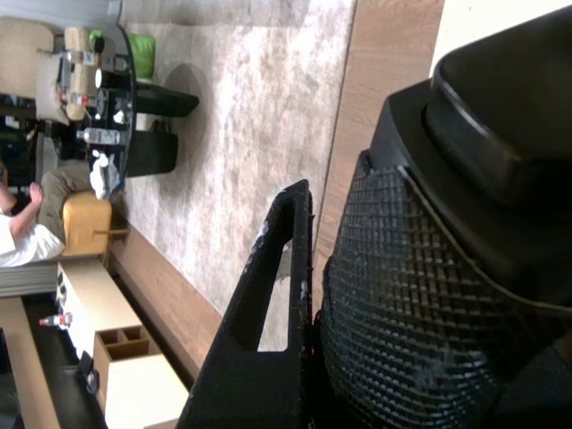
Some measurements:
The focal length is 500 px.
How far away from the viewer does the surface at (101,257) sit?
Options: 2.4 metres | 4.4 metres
4.4 metres
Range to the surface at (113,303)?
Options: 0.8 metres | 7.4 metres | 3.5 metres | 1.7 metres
3.5 metres
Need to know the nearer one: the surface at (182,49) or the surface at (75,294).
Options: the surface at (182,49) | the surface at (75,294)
the surface at (182,49)
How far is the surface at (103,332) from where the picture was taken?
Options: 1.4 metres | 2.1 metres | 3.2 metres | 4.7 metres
3.2 metres
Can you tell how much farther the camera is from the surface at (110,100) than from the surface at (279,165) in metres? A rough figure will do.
0.4 metres.
